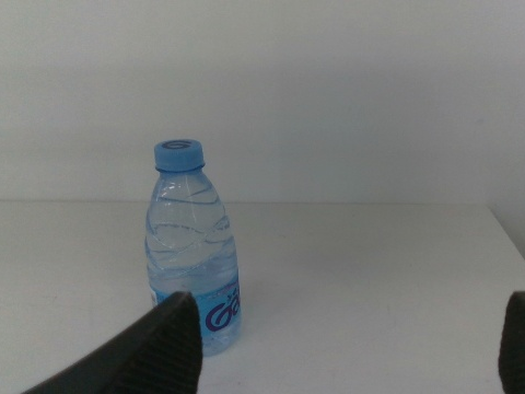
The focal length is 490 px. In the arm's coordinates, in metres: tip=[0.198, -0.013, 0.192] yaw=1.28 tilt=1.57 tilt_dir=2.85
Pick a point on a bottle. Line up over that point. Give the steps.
Bottle: at (190, 245)
Spot straight below the gripper: below the picture
Offset right in the picture ≈ -0.099 m
Offset up in the picture ≈ 0.210 m
Picture right, in the arm's axes = (cos(yaw), sin(yaw)) = (cos(1.28), sin(1.28)) = (0.287, 0.958)
Picture up, in the arm's axes = (-sin(yaw), cos(yaw)) = (-0.958, 0.287)
Move = offset right * picture right + offset up * picture up = -0.099 * (0.287, 0.958) + 0.210 * (-0.958, 0.287) = (-0.230, -0.035) m
Goal = tip + move = (0.198, -0.013) + (-0.230, -0.035) = (-0.032, -0.048) m
Distance to move = sqrt((-0.230)^2 + (-0.035)^2) = 0.233 m
Lined up before moving (within 0.02 m)? 0.233 >= 0.02, so no
